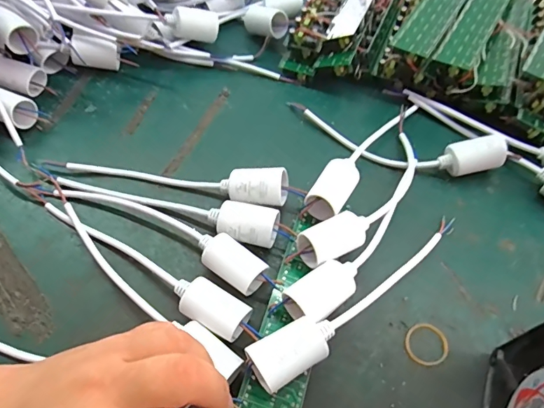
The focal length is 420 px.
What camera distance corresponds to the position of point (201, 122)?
400 mm

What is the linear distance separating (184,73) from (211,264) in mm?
235

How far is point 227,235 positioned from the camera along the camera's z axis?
307 mm

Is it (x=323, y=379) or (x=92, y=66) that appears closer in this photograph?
(x=323, y=379)

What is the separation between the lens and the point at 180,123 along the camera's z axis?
39.6 centimetres

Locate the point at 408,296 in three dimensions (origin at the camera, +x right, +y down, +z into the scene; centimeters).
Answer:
(10.1, 6.9, 31.4)

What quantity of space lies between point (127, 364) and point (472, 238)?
28.0 centimetres

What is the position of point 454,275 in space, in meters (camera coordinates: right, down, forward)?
(0.142, 0.056, 0.330)

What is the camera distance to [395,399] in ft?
0.90

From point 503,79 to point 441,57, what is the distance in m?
0.06

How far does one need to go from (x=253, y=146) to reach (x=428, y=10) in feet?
0.76

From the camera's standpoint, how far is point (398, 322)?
304 mm

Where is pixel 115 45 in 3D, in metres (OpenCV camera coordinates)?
(-0.153, -0.156, 0.413)

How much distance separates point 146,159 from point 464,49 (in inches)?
12.24

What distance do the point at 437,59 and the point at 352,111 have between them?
0.09 metres

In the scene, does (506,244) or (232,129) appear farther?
(232,129)

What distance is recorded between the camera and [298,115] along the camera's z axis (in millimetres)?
416

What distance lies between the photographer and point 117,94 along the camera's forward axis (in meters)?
0.42

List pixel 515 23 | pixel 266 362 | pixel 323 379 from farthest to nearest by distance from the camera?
pixel 515 23 → pixel 323 379 → pixel 266 362

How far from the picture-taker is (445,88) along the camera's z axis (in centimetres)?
42.0

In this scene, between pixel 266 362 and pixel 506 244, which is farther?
pixel 506 244

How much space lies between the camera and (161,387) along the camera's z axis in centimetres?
19.4

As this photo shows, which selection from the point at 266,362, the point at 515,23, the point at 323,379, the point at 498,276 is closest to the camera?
the point at 266,362
